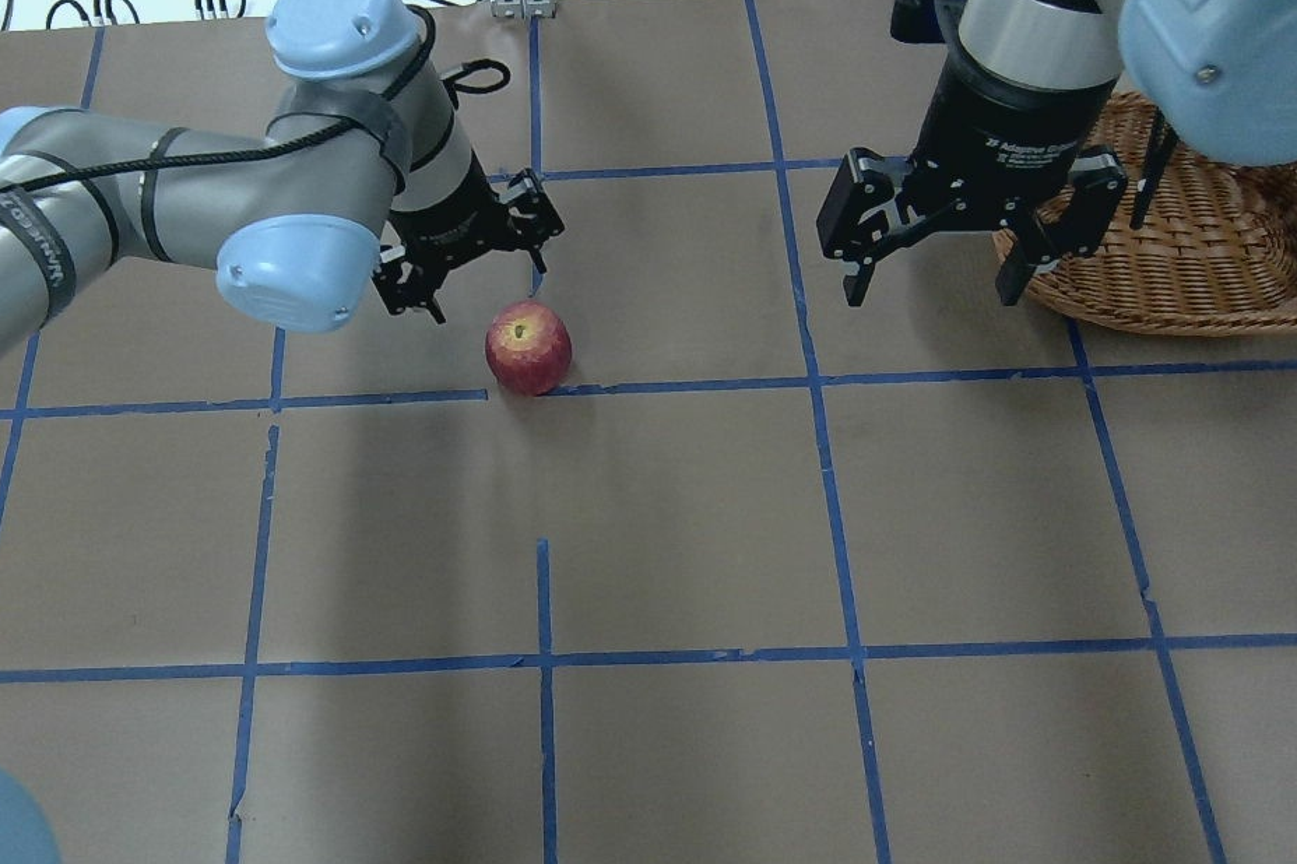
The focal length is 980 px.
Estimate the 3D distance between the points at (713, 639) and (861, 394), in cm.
25.9
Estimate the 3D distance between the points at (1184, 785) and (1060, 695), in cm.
9.9
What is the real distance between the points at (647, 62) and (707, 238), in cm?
22.8
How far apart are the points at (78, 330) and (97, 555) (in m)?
0.234
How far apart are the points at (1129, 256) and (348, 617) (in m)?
0.770
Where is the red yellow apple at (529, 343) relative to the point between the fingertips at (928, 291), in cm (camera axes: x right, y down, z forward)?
-24.1, 1.5, 24.5
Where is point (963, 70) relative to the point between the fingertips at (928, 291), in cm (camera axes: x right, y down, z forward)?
-3.8, -9.0, -12.9
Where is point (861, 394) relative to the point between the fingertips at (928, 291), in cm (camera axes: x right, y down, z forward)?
5.4, 6.0, 27.1
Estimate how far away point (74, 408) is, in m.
0.903
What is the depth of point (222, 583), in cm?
83.1
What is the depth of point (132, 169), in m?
0.506
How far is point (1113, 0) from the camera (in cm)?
33.0
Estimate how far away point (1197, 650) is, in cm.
76.7
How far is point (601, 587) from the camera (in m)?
0.807
